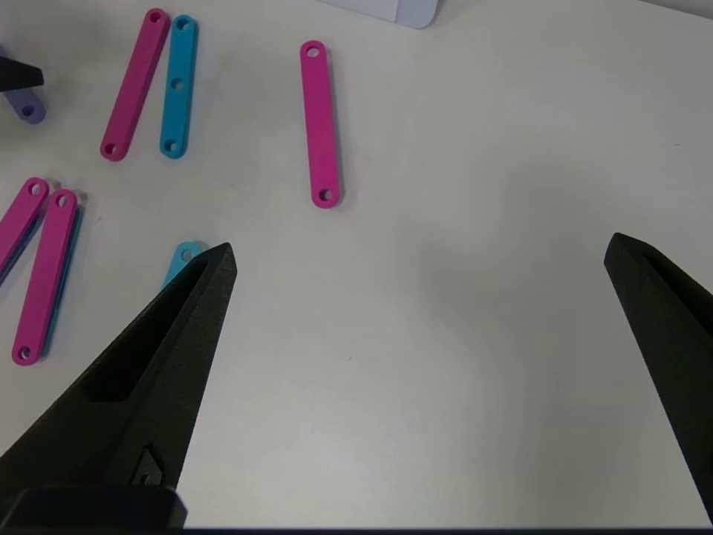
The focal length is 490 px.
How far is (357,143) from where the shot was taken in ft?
1.191

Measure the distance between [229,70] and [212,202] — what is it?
10.9 cm

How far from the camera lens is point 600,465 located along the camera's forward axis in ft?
0.979

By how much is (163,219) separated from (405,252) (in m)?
0.183

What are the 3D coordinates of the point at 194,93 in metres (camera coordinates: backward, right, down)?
(-0.388, -0.127, -0.136)

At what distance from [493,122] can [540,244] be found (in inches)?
3.83

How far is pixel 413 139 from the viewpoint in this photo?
0.358 meters

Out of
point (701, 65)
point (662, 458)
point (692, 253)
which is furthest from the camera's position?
point (701, 65)

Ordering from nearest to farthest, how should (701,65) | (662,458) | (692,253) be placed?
(662,458) < (692,253) < (701,65)

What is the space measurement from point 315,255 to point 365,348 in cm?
7.5

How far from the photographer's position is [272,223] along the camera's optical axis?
14.13 inches

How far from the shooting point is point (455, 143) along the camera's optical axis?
0.354 metres

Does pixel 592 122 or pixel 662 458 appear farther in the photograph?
pixel 592 122

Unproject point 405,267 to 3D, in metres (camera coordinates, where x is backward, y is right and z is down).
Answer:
(-0.340, 0.035, 0.000)

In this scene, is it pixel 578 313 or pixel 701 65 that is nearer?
pixel 578 313

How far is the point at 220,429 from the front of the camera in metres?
0.334

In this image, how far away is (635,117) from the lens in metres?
0.341

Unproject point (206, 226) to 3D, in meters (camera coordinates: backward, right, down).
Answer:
(-0.365, -0.111, -0.030)

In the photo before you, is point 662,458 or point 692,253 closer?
point 662,458

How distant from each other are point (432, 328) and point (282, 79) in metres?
0.223

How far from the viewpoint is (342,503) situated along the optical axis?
0.314 m

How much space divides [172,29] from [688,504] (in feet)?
1.633

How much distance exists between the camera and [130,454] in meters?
0.074
